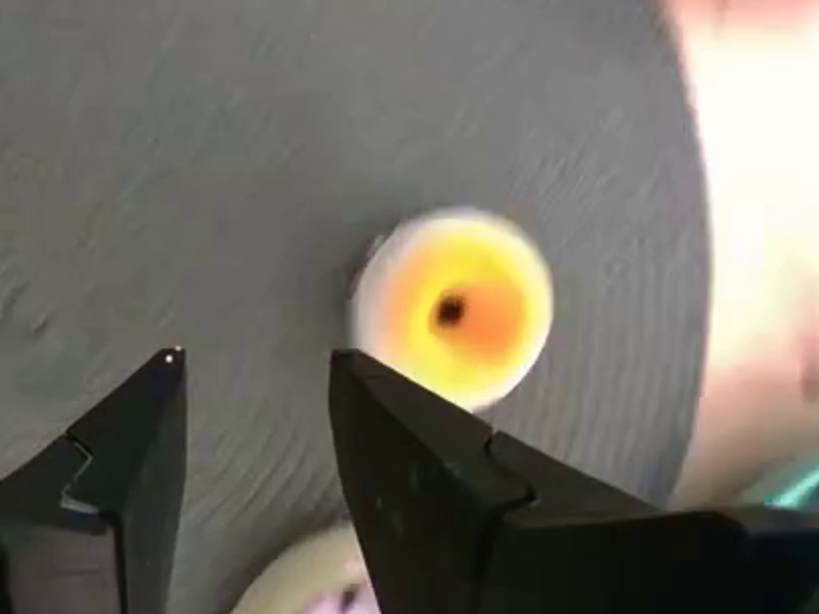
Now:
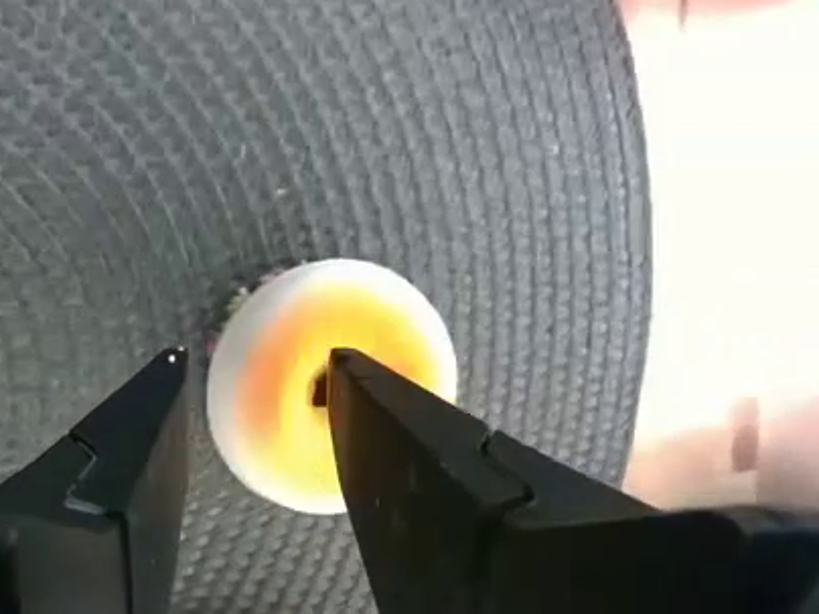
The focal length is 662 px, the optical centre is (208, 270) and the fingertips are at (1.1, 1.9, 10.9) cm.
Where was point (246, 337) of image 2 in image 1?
[379, 278]
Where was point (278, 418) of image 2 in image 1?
[408, 340]
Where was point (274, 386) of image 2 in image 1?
[403, 316]
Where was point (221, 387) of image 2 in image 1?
[364, 315]
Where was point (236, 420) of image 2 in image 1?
[376, 341]
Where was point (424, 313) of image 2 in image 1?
[523, 251]
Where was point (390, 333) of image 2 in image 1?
[493, 271]
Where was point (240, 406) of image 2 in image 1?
[378, 331]
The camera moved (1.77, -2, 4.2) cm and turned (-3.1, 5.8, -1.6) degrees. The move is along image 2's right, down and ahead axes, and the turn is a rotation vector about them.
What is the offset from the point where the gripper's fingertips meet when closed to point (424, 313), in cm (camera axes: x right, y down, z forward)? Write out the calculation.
Same point in image 1: (523, 251)
Lens distortion: small
With the camera's turn undone = (523, 251) rotated by (3.1, -5.8, 1.6) degrees = (446, 224)
Shift in y = 224 − 313 = -89 px
Pixels from centre = 224 − 270 = -46 px
Depth = (focal length × move down − pixels from centre × move ahead) / shift = (662 × (-2) − (-46) × 4.2) / (-89) = (-1324 − (-193.2)) / (-89) = -1130.8 / (-89) = 12.7 cm
Right of the camera = (x − centre x) × depth / focal length = (424 − 208) × 12.7 / 662 = 4.1 cm
Down from the camera = (y − centre y) × depth / focal length = (313 − 270) × 12.7 / 662 = 0.8 cm
Offset = (right, down, depth) − fingertips = (4.1, 0.8, 12.7) − (1.1, 1.9, 10.9) = (3.0, -1.1, 1.8) cm
Between the fingers? no
